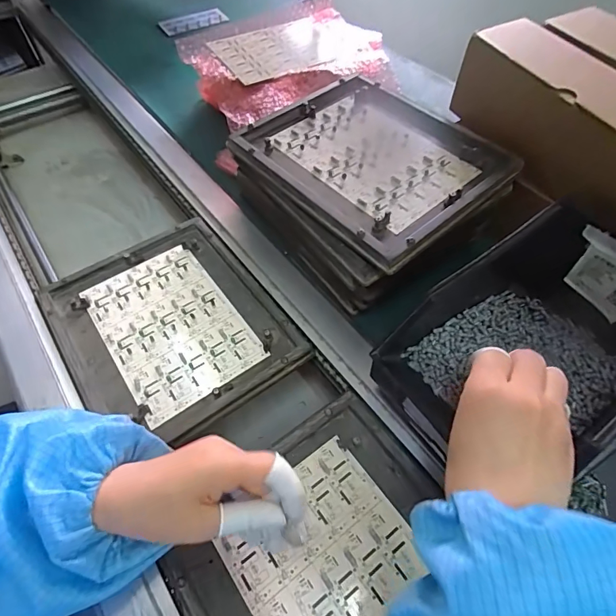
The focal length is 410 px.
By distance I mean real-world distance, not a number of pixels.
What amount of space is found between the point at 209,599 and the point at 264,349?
211 millimetres

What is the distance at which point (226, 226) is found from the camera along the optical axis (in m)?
0.513

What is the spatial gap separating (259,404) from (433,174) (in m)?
0.319

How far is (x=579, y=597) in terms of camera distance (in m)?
0.168

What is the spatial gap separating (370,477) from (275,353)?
0.147 metres

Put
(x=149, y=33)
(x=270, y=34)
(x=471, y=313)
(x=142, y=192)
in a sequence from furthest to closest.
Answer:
1. (x=149, y=33)
2. (x=142, y=192)
3. (x=270, y=34)
4. (x=471, y=313)

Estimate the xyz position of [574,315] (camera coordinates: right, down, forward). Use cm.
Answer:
(27.4, 0.7, 41.8)

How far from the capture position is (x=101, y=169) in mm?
768

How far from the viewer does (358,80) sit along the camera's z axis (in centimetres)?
49.3

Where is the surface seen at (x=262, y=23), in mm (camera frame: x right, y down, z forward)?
(-74, -457, 654)

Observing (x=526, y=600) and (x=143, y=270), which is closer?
(x=526, y=600)

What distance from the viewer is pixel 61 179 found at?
2.501 feet

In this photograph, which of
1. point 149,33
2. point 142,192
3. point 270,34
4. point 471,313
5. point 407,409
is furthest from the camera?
point 149,33

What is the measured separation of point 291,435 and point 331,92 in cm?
39.1

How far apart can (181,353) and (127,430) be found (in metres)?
0.122

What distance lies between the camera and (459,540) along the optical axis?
0.674ft

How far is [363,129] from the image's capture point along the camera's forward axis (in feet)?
1.494

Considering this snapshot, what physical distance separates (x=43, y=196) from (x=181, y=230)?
42.2 centimetres

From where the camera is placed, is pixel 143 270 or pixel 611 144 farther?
pixel 143 270

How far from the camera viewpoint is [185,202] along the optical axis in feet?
1.821

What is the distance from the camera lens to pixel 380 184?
0.403 meters

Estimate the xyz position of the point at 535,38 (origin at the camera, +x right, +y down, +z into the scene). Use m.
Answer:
(0.226, -0.268, 0.404)

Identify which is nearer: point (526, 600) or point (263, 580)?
point (526, 600)
